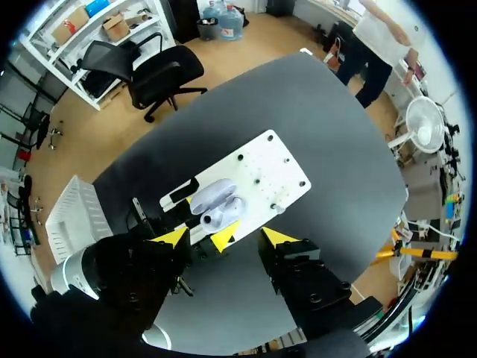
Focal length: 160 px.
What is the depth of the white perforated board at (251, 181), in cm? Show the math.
Real span ≈ 16.0 cm
Opposite edges: (232, 152), (274, 216)
Span in pixels = √((274 - 232)² + (216 - 152)²) = 77 px
Distance = focal length · real span / span in pixels = 160 · 16.0 / 77 = 33.2 cm
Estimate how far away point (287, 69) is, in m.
0.385
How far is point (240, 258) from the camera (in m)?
0.299
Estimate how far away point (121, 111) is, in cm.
125.8
